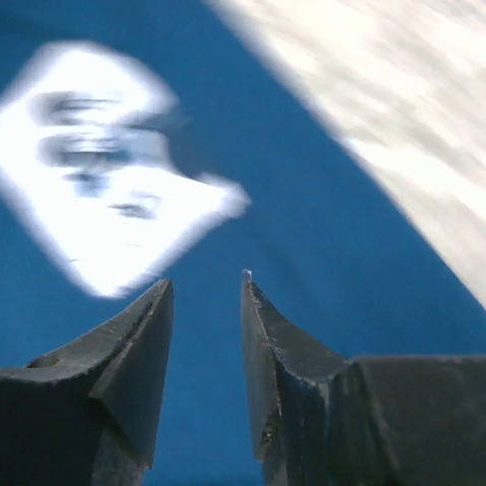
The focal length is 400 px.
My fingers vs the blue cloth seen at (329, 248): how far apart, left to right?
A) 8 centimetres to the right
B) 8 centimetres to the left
A) 8 centimetres to the right
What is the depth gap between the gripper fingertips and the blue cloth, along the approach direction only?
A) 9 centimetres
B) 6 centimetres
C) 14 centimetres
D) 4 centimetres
A) 9 centimetres
